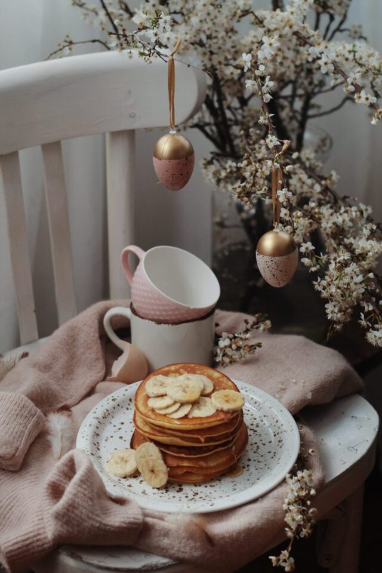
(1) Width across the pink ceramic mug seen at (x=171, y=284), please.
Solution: 12.7 cm
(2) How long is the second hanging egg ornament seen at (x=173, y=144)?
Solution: 14.8 cm
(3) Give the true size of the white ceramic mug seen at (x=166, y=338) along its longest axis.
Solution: 13.2 cm
